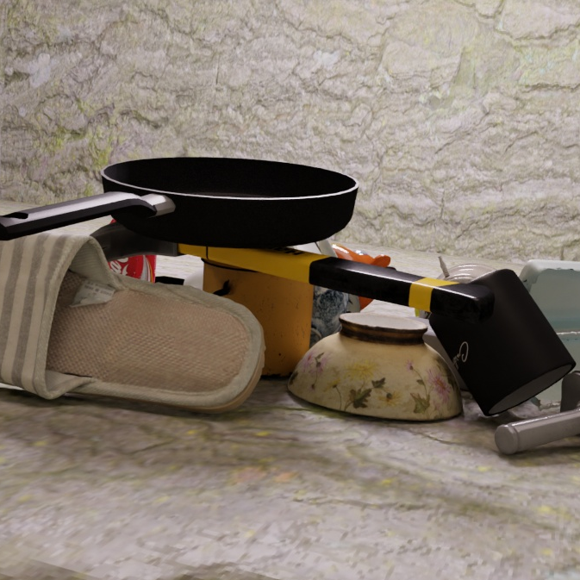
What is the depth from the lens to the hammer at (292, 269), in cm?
58.7
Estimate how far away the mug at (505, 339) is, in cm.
62.8
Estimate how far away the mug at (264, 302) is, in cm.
68.0
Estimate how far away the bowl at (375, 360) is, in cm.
63.8
